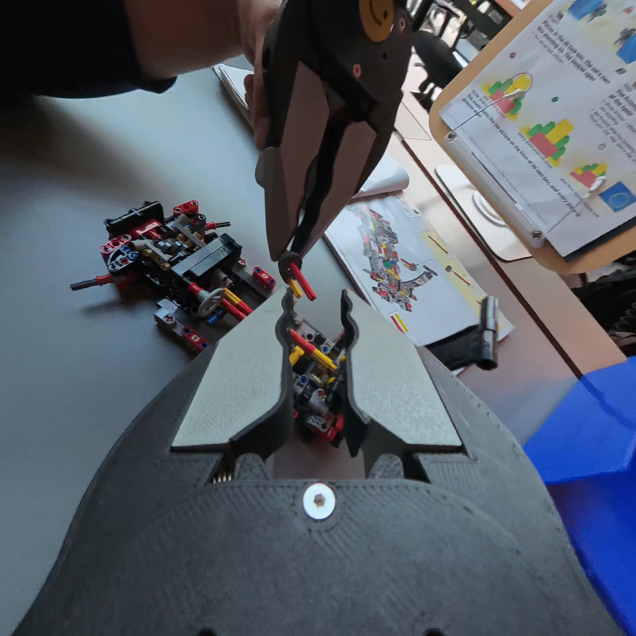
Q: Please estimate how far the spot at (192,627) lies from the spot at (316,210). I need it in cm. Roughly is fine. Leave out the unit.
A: 18
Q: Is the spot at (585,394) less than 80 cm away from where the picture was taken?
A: Yes.
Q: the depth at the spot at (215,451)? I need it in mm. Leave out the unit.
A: 62
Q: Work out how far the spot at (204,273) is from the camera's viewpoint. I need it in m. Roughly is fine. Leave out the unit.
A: 0.18
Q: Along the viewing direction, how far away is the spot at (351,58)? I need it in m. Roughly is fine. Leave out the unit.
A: 0.14
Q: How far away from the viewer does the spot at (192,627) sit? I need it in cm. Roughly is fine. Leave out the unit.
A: 4
